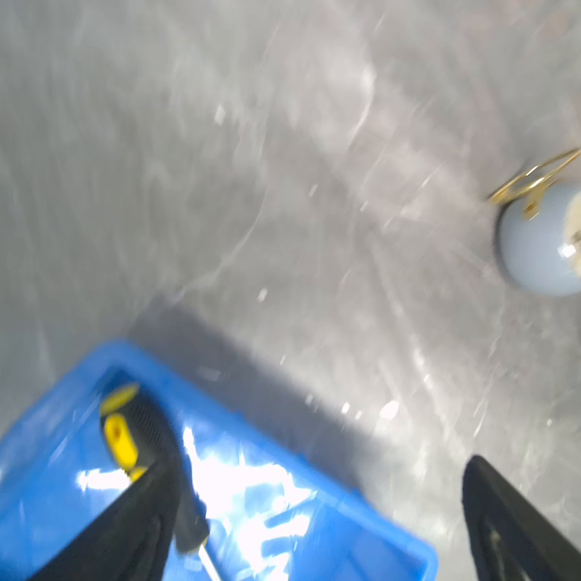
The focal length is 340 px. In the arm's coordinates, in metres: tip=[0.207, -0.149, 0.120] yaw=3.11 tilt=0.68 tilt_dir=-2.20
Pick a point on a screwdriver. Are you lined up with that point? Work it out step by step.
Screwdriver: at (138, 432)
Spot straight below the gripper: (241, 393)
Gap right in the image: about -0.050 m
Gap up in the image: about -0.007 m
Image right, in the arm's axes = (cos(yaw), sin(yaw)) = (cos(3.11), sin(3.11)) = (-1.000, 0.032)
Image up, in the arm's axes = (-sin(yaw), cos(yaw)) = (-0.032, -1.000)
Move = gap right * image right + gap up * image up = -0.050 * (-1.000, 0.032) + (-0.007) * (-0.032, -1.000) = (0.050, 0.005) m
Target = tip + move = (0.207, -0.149) + (0.050, 0.005) = (0.257, -0.144) m
Length of the move = sqrt(0.050^2 + 0.005^2) = 0.050 m
Lined up (within 0.02 m)? 0.050 >= 0.02, so no
